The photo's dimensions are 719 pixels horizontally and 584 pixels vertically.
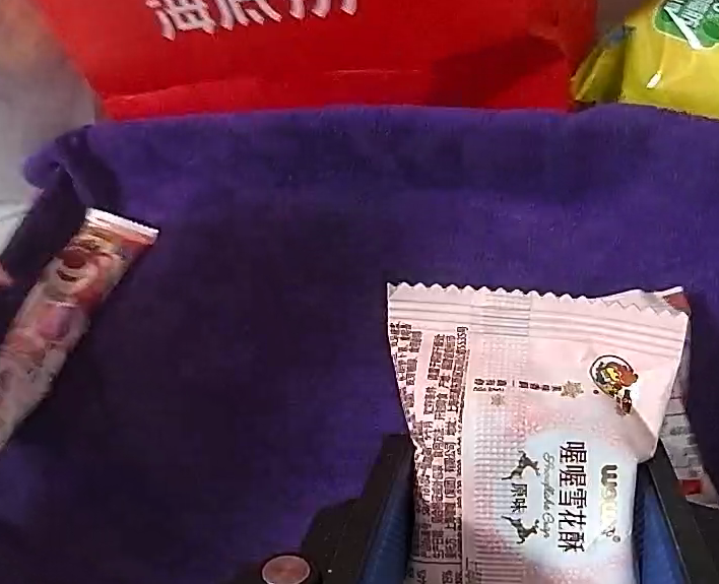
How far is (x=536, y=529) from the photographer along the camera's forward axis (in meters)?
0.09

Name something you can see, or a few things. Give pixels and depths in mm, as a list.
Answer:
- pale pink printed snack packet [533, 489]: 95 mm

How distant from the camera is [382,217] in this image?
234 mm

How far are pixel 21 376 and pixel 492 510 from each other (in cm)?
21.1

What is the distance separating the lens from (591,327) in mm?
102

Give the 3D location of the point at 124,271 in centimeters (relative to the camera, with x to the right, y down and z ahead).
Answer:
(-10.8, -0.9, 27.1)

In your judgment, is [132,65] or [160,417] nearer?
[160,417]

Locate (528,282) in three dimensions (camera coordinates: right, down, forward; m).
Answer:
(0.054, -0.003, 0.197)

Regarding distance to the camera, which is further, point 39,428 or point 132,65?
point 132,65

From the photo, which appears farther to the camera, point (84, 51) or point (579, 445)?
point (84, 51)

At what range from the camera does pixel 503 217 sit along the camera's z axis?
213 millimetres

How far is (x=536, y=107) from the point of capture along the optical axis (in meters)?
0.21

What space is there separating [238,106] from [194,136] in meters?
0.03

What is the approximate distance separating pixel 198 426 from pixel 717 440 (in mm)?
167

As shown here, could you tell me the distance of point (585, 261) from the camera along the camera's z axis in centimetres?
19.2

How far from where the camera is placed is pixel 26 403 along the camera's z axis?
0.23m

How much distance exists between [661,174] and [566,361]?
0.11 m

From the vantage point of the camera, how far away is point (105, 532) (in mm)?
201
